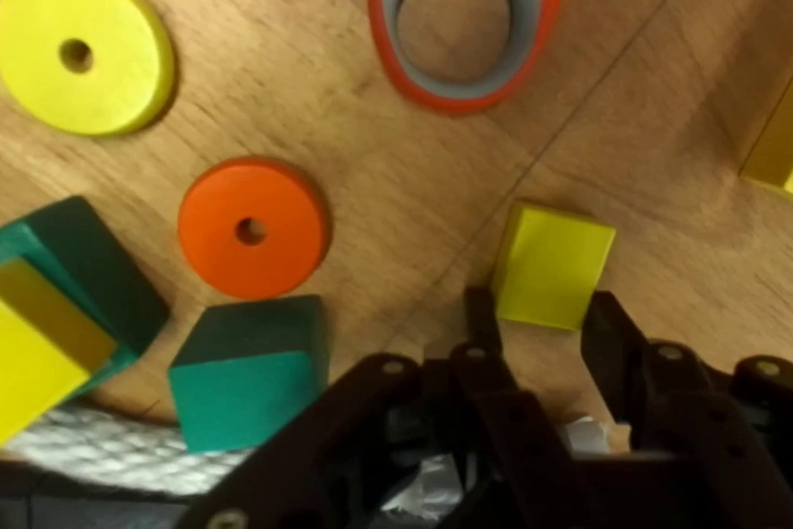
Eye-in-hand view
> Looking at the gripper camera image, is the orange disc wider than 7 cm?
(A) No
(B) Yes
(A)
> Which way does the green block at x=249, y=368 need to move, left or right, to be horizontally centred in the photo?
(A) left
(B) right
(B)
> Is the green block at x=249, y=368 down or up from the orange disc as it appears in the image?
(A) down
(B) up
(A)
